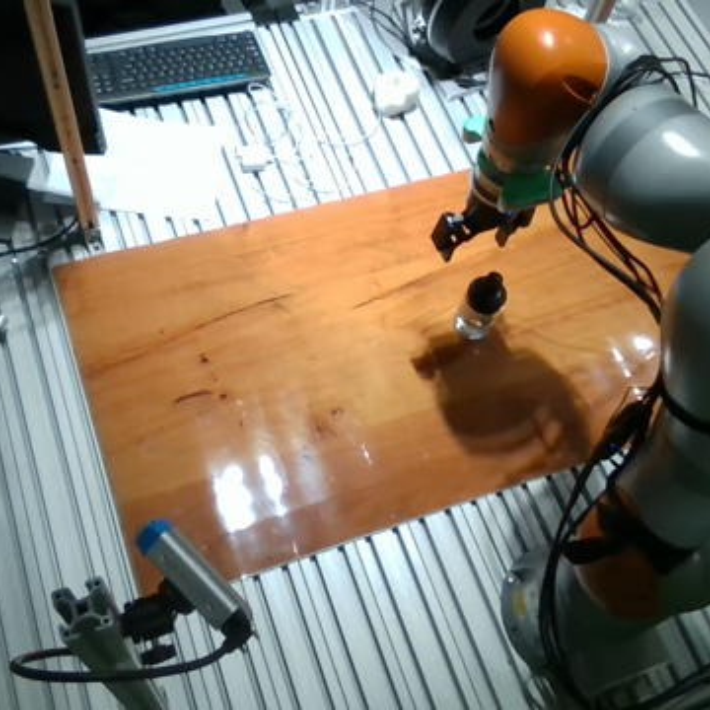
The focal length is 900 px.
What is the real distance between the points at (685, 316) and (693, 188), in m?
0.150
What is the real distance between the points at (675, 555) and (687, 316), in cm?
29.7
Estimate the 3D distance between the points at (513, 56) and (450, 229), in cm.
30.9
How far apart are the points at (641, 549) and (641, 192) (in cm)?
36.1
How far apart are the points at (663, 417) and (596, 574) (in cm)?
19.7
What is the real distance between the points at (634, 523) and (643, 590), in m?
0.076
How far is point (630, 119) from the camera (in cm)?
85.3
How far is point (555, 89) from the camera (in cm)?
95.7
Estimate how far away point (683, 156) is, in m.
0.815
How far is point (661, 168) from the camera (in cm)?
82.0
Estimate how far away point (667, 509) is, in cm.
88.9
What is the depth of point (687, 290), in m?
0.729
